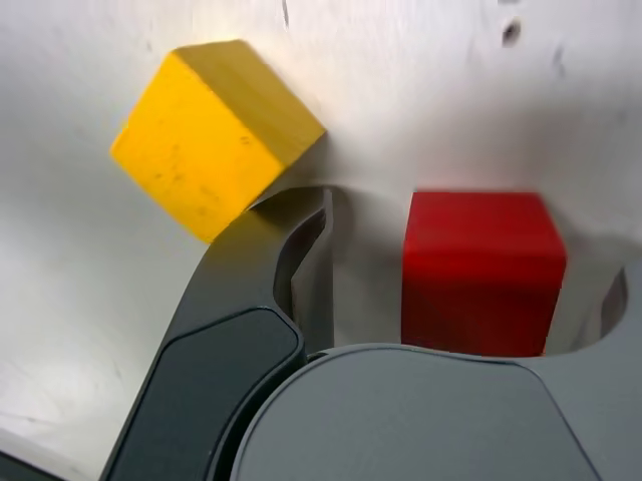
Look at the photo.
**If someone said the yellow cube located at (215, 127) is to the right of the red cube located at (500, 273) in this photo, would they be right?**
no

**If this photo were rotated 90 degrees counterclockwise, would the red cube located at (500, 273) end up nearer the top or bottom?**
top

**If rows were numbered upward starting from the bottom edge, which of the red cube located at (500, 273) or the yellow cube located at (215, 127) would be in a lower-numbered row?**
the red cube

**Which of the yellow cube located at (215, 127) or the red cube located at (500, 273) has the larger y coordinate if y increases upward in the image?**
the yellow cube

